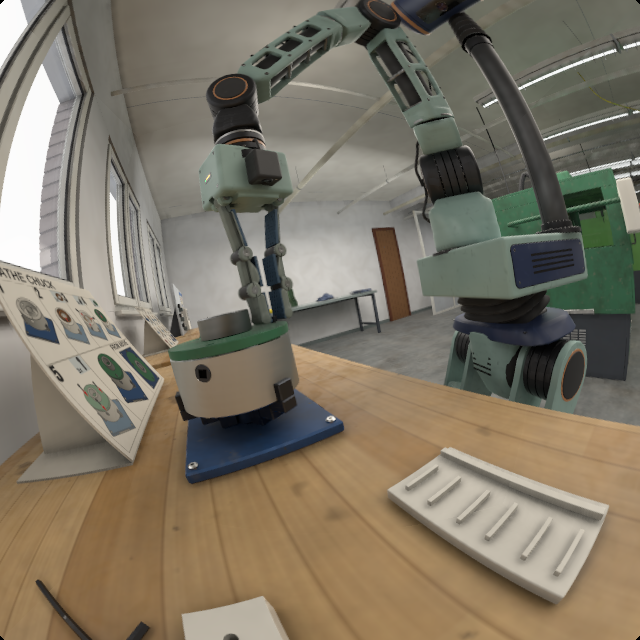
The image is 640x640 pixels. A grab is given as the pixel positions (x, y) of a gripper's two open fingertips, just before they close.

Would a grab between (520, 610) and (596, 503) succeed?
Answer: No

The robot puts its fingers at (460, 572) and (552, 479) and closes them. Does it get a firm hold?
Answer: Yes

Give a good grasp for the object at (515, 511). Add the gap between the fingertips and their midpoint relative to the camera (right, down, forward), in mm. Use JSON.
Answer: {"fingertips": [[443, 562], [529, 471]], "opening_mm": 83, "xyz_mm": [94, 104, 98]}

